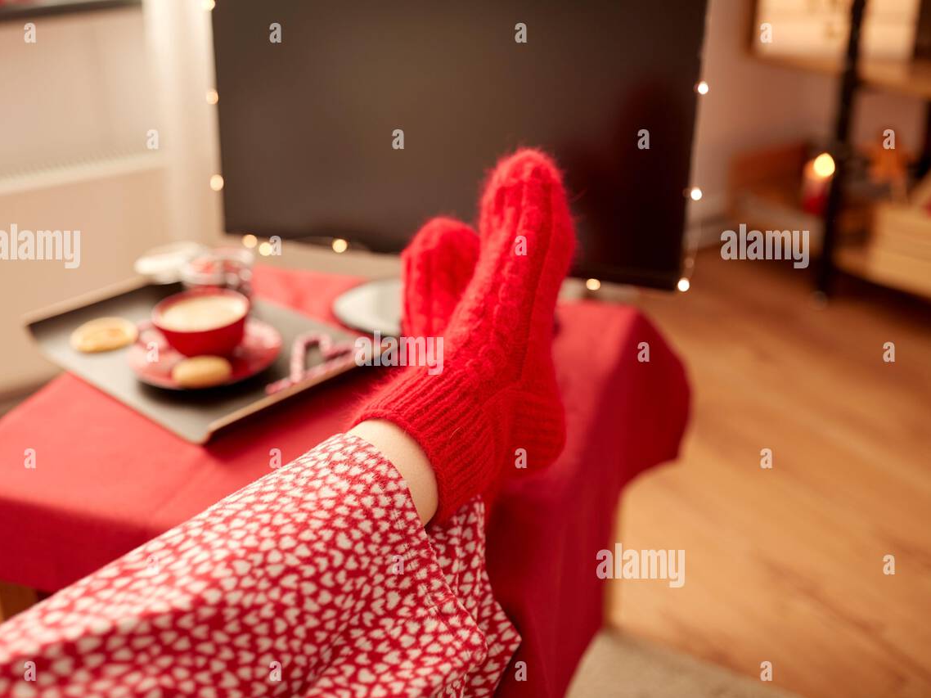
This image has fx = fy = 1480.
Along whichever side is longest, how long is the cookie near (102,335) (cm)? Just the number. Answer: 7
Teleop here, how wide is the red cup so I can set the jaws (cm)? Just the number. Answer: 9
What would the red saucer measure tip to tip (cm)? Just the number. Answer: 15
